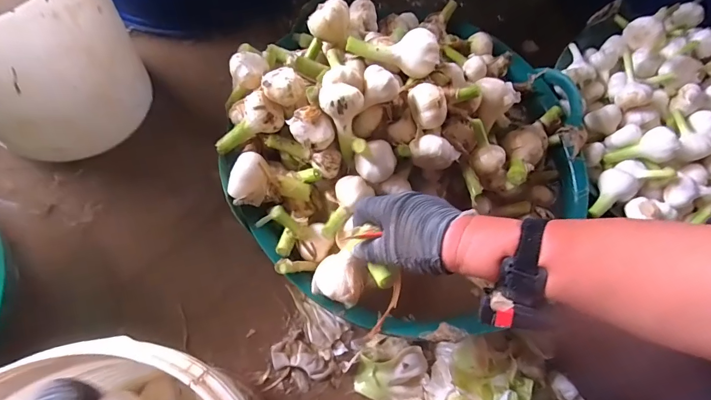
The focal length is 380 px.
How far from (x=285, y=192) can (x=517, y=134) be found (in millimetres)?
332

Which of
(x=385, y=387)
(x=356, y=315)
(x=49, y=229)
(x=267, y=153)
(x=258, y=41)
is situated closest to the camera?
(x=356, y=315)

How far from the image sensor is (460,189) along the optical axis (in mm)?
524

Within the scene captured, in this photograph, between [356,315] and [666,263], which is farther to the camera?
[356,315]

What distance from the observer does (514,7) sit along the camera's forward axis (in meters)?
0.86

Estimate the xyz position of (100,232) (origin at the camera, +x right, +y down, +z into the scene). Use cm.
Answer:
(-40.9, 5.2, 63.3)

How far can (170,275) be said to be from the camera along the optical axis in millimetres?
620

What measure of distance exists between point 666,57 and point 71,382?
849 millimetres

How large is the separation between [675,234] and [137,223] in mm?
693

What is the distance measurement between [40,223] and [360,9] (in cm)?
60.5

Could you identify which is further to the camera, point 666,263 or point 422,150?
point 422,150

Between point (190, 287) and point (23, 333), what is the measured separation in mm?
229

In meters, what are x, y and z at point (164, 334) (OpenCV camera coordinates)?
(-0.279, 0.197, 0.575)

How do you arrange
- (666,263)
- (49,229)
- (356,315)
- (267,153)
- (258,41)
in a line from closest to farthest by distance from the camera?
1. (666,263)
2. (356,315)
3. (267,153)
4. (49,229)
5. (258,41)

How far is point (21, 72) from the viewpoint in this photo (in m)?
0.48

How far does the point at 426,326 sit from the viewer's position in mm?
466

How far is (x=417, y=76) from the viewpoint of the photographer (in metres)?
0.48

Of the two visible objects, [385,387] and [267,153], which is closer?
[267,153]

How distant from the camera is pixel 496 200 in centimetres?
55.2

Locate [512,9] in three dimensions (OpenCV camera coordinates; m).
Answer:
(0.358, -0.432, 0.863)

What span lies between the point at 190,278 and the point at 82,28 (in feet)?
1.23

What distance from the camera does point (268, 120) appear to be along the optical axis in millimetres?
457

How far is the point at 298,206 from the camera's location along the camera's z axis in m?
0.49
